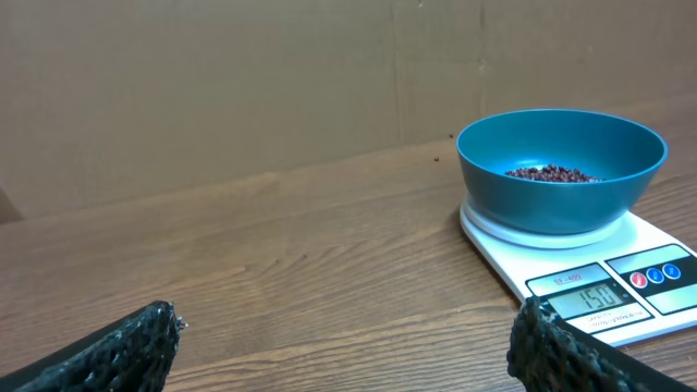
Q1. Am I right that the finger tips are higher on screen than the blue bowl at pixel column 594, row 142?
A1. No.

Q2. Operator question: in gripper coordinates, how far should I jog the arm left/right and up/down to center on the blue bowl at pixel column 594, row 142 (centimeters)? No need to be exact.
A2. 25 right, 4 down

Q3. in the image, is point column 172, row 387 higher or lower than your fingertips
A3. Lower.

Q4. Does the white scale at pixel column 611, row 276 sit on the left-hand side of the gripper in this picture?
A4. No.

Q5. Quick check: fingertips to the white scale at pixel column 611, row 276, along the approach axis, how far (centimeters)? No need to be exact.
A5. 16

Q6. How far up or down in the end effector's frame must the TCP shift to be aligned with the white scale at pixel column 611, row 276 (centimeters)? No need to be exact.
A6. 11 down

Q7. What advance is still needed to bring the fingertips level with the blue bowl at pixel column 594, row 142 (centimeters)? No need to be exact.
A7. 28

